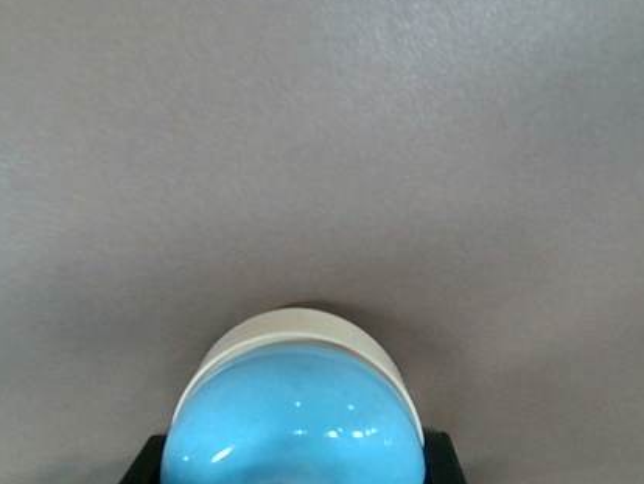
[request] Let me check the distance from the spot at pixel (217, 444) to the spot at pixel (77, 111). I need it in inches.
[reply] 3.4 in
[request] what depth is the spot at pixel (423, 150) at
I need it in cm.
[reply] 14.7 cm
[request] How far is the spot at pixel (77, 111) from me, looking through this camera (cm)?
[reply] 14.8 cm
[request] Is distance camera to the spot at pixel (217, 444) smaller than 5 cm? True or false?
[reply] False
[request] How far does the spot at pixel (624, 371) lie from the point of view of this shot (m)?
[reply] 0.152 m
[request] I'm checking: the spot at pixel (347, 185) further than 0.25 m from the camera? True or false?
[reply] False
